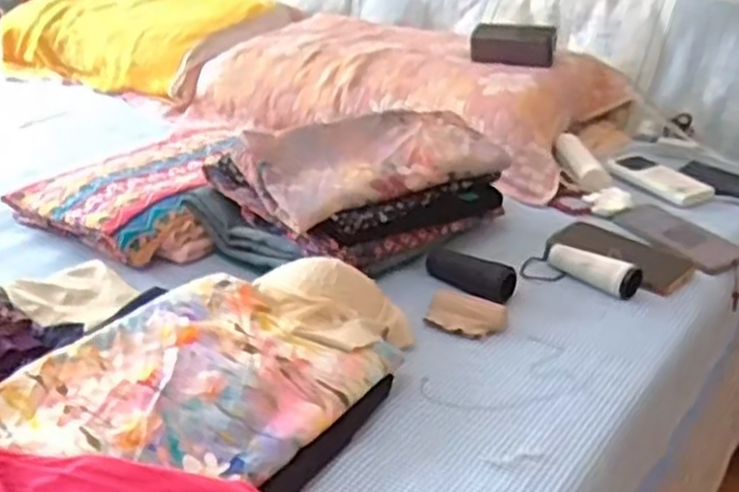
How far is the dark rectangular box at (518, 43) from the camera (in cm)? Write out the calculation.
Edge pixels: (469, 44), (556, 47)
True size ≈ 13.6 cm
Size in pixels = √((556 - 469)² + (47 - 44)²) = 87 px
Focal length ≈ 760 px
Depth = focal length × true size / size in pixels = 760 × 13.6 / 87 = 118.8 cm
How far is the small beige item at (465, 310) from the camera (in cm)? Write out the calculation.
Edge pixels: (429, 304), (505, 328)
True size ≈ 8.2 cm
Size in pixels = √((505 - 429)² + (328 - 304)²) = 80 px
Depth = focal length × true size / size in pixels = 760 × 8.2 / 80 = 77.9 cm
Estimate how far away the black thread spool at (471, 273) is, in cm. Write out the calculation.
Edge pixels: (425, 260), (516, 287)
True size ≈ 10.6 cm
Size in pixels = √((516 - 425)² + (287 - 260)²) = 95 px
Depth = focal length × true size / size in pixels = 760 × 10.6 / 95 = 84.8 cm
